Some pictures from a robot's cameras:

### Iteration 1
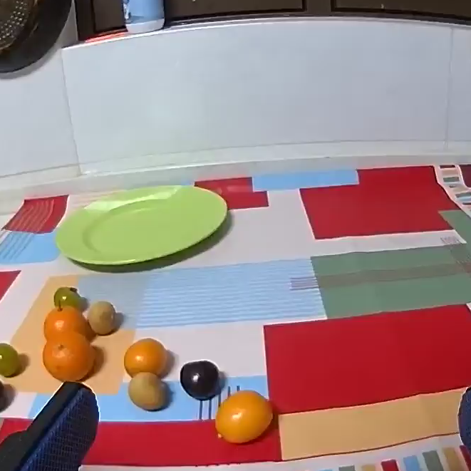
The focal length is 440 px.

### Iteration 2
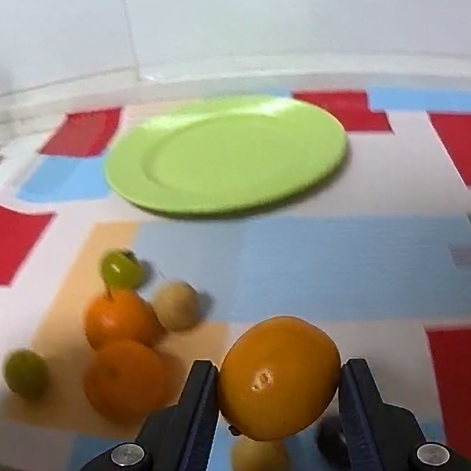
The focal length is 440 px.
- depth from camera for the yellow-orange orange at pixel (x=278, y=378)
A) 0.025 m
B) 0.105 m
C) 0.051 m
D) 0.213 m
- B)
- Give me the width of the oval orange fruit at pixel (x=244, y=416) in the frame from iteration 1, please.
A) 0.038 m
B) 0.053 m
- A)
